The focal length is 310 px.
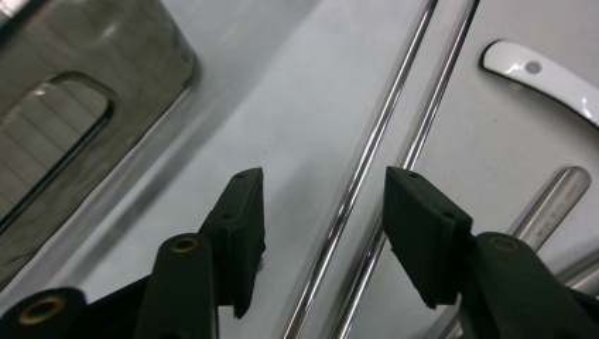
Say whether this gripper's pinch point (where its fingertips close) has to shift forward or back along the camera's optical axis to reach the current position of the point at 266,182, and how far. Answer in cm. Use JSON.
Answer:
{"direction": "forward", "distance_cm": 2.5}

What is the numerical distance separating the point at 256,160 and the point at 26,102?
8.1cm

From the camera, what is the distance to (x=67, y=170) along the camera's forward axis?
0.107m

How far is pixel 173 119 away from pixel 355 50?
0.295 ft

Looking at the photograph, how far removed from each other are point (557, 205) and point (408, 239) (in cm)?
10.3

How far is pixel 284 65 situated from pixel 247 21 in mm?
27

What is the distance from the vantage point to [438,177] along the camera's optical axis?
0.140 metres

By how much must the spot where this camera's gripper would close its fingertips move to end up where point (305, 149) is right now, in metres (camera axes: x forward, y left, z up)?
(0.026, 0.007, 0.017)

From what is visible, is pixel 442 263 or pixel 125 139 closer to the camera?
pixel 442 263

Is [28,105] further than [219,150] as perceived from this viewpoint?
No

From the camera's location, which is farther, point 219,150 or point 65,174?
point 219,150

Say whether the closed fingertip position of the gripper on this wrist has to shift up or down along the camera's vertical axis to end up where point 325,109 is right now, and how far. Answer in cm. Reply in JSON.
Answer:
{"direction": "up", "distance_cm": 3.5}

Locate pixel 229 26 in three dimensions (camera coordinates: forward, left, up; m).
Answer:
(0.143, 0.033, 0.067)

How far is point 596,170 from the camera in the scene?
0.464ft

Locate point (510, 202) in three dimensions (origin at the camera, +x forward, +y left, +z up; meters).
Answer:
(0.140, -0.097, -0.015)

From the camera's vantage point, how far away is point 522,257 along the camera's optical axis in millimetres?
61

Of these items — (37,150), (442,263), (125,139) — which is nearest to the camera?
(442,263)

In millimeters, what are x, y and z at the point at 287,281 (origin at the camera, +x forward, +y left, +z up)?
(136, 5, -50)

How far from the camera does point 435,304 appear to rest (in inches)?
2.89

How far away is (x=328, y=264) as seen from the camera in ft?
0.448

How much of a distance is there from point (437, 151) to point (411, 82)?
0.034m

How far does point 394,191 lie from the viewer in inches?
3.67

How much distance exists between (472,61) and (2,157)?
180 mm

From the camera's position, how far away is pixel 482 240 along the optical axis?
2.63 inches

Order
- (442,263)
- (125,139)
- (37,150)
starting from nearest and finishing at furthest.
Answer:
(442,263) → (37,150) → (125,139)

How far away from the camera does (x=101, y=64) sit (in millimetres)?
87

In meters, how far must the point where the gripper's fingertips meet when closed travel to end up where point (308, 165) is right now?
0.028
